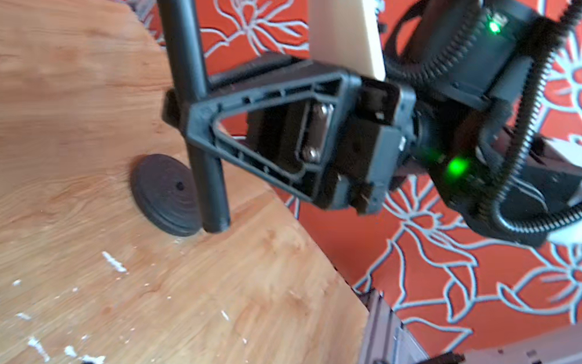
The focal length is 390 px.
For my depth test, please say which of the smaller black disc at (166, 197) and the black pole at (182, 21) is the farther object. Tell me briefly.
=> The smaller black disc is farther.
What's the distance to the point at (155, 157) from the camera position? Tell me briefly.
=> About 482 millimetres.
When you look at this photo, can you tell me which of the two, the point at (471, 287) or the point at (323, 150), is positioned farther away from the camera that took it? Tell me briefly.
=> That would be the point at (471, 287).
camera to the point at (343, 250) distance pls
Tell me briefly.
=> Estimated at 801 millimetres.
